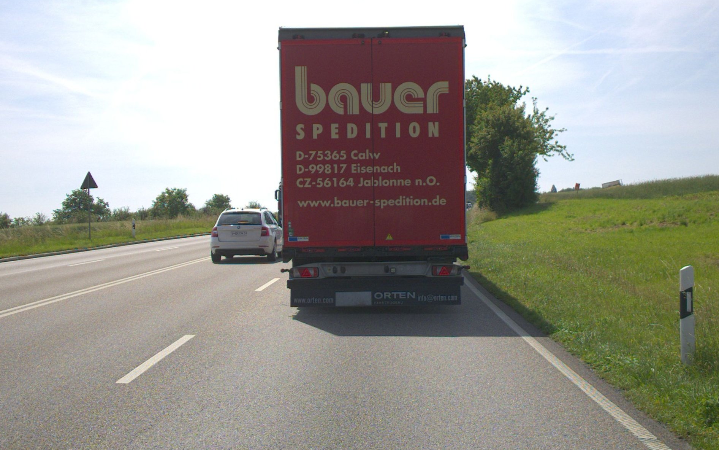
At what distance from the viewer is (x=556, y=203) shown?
79.8 meters

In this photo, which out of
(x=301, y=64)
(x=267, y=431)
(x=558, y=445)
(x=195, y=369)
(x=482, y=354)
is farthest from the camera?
(x=301, y=64)

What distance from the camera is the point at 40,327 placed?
53.2 ft

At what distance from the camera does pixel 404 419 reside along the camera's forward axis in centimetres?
922

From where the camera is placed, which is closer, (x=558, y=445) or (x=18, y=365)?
(x=558, y=445)

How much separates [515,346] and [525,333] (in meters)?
1.37

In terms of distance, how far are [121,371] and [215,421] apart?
121 inches

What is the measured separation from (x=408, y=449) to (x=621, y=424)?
1.78 m

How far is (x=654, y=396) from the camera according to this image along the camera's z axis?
10.3 metres

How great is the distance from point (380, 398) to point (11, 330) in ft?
23.3

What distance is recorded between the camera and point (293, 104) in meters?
17.5

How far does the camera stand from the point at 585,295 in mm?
20548

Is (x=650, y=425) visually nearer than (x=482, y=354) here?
Yes

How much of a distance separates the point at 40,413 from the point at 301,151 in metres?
8.31

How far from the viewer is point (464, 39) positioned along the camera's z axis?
56.9 feet

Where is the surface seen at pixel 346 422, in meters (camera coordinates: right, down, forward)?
(-0.09, 1.37, 9.13)

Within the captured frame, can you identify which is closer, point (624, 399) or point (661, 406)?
point (661, 406)

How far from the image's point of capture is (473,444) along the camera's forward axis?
834 cm

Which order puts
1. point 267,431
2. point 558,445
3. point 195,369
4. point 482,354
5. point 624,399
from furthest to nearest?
1. point 482,354
2. point 195,369
3. point 624,399
4. point 267,431
5. point 558,445

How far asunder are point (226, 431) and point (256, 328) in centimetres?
725

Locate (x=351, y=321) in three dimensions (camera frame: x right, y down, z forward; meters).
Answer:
(-0.11, 1.26, 17.06)

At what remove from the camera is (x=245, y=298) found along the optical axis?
21.0 metres

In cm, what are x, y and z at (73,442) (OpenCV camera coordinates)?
(-185, 139, 840)
